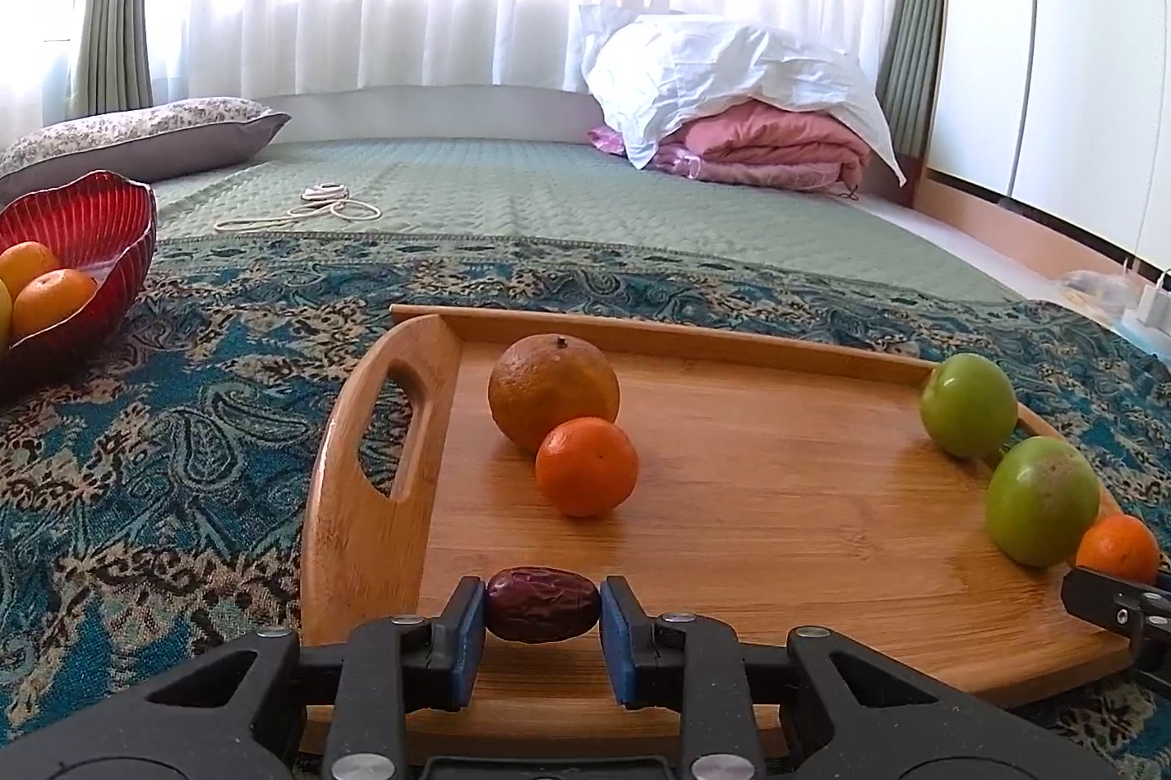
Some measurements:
1. What is the direct line distance between the small orange at (x=587, y=466) and the pillow at (x=131, y=136) (m)? Answer in a sentence.
The vector from the small orange to the pillow has a length of 1.223 m.
2. What is the direct line distance between the red bowl at (x=99, y=222) and the dark red date at (x=542, y=604) (m)? Answer in a sentence.
The vector from the red bowl to the dark red date has a length of 0.465 m.
3. What is the direct line distance between the wooden tray at (x=797, y=584) and the patterned cloth at (x=99, y=502) (m)? Answer in a sentence.
The vector from the wooden tray to the patterned cloth has a length of 0.273 m.
4. I'm about to grab the small orange. How wide is it (m)? Answer in a sentence.
The breadth of the small orange is about 0.036 m.
5. Please compare the red bowl and the patterned cloth and say which is nearer to the camera. Answer in a sentence.
In the depth comparison of the red bowl and the patterned cloth, the closer one is the patterned cloth.
